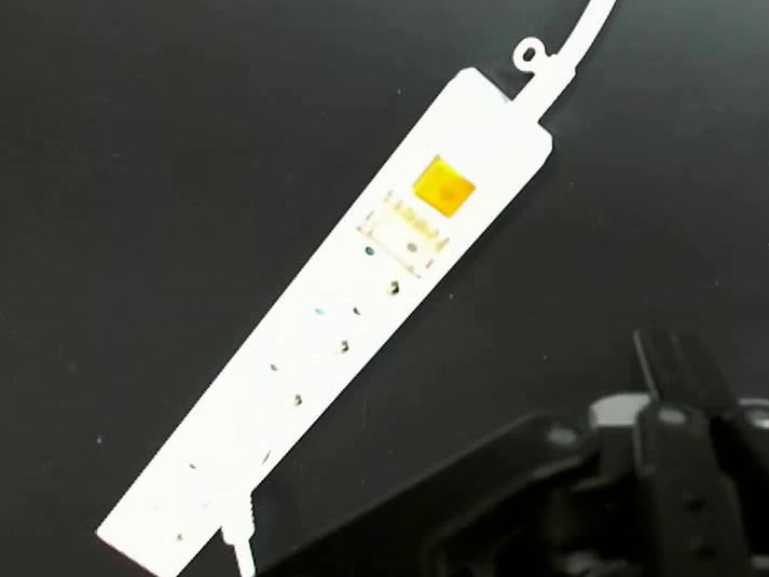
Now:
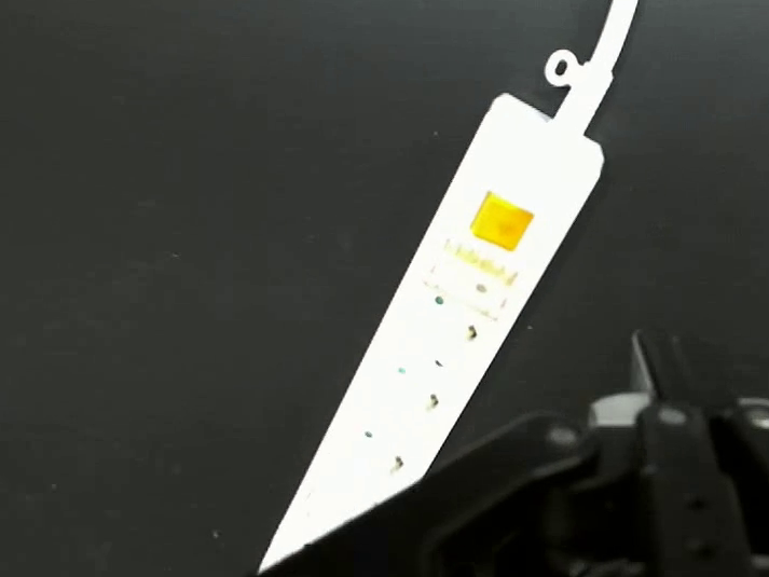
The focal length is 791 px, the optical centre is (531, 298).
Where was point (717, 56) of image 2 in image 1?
[675, 77]
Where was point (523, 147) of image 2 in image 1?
[480, 120]
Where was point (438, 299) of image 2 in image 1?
[368, 249]
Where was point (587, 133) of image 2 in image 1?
[541, 121]
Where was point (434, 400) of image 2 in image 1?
[344, 346]
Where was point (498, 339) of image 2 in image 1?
[418, 297]
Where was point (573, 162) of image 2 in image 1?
[522, 145]
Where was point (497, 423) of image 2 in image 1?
[402, 381]
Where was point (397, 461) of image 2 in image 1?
[296, 398]
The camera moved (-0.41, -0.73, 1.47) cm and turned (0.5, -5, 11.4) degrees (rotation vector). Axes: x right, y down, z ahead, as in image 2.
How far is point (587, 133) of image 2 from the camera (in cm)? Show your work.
In image 1: (541, 121)
Lens distortion: small
Without the rotation = (541, 121) rotated by (-0.5, 5, -11.4) degrees = (575, 122)
Shift in x = 575 - 587 = -12 px
Pixels from centre = 575 - 531 = 44 px
Depth = (focal length * move right - pixels from centre * move ahead) / shift = (791 * (-0.41) - 44 * 1.47) / (-12) = (-324.31 - 64.68) / (-12) = -388.99 / (-12) = 32.4 cm
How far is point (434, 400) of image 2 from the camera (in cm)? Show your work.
In image 1: (344, 346)
Lens distortion: small
Without the rotation = (344, 346) rotated by (-0.5, 5, -11.4) degrees = (429, 381)
Shift in y = 381 - 400 = -19 px
Pixels from centre = 381 - 298 = 83 px
Depth = (focal length * move down - pixels from centre * move ahead) / shift = (791 * (-0.73) - 83 * 1.47) / (-19) = (-577.43 - 122.01) / (-19) = -699.44 / (-19) = 36.8 cm
